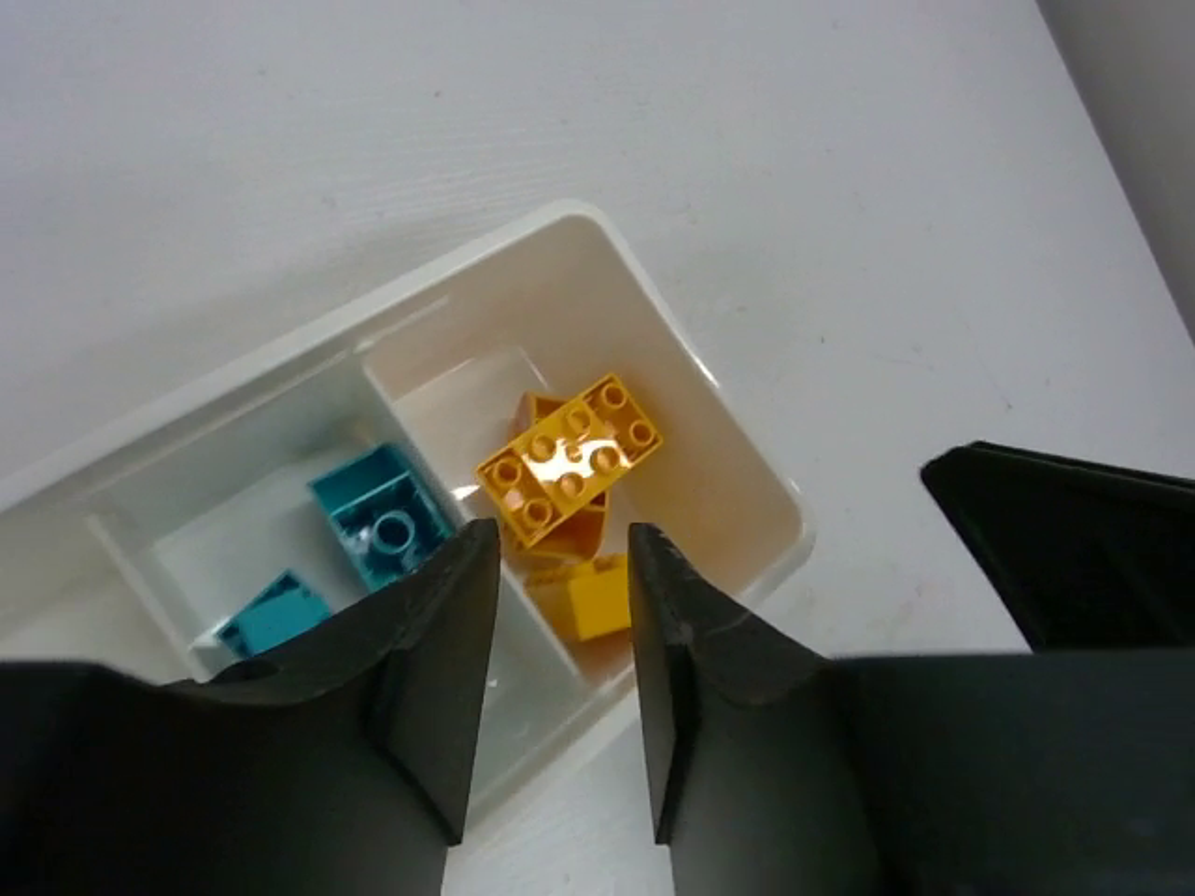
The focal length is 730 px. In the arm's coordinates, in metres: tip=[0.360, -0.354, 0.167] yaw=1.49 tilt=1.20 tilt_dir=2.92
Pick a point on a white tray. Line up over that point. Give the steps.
White tray: pixel (512, 307)
Going straight down, the gripper lands at: (463, 604)
Error right in the image ≈ 0.007 m
Error up in the image ≈ 0.107 m
Image right, in the arm's axes = (cos(yaw), sin(yaw)) = (cos(1.49), sin(1.49)) = (0.081, 0.997)
Image up, in the arm's axes = (-sin(yaw), cos(yaw)) = (-0.997, 0.081)
Move = error right · image right + error up · image up = 0.007 · (0.081, 0.997) + 0.107 · (-0.997, 0.081) = (-0.106, 0.016) m
Target = tip + move = (0.360, -0.354) + (-0.106, 0.016) = (0.254, -0.338) m
Length of the move = √((-0.106)² + 0.016²) = 0.107 m
Lined up to begin with (within 0.02 m)? 0.107 ≥ 0.02, so no
